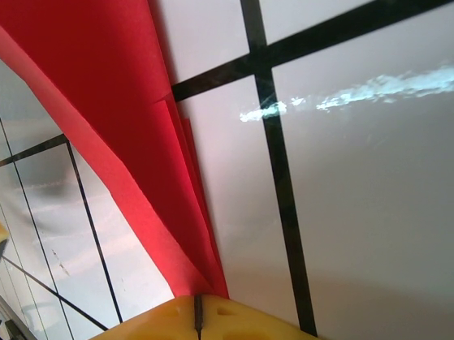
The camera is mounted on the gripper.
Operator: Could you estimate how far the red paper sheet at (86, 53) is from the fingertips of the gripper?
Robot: 0.075 meters
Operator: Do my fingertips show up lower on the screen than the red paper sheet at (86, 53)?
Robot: yes
